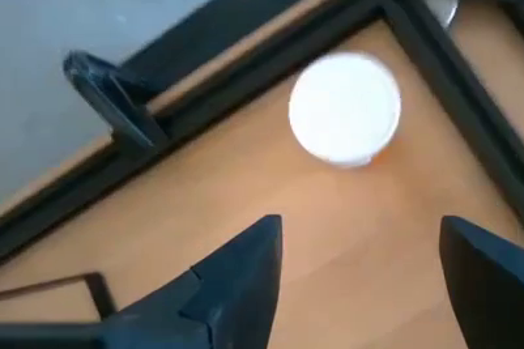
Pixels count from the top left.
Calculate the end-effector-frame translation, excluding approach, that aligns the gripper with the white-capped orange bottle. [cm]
0.3 to the left / 1.3 up
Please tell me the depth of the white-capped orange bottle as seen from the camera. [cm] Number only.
17.1
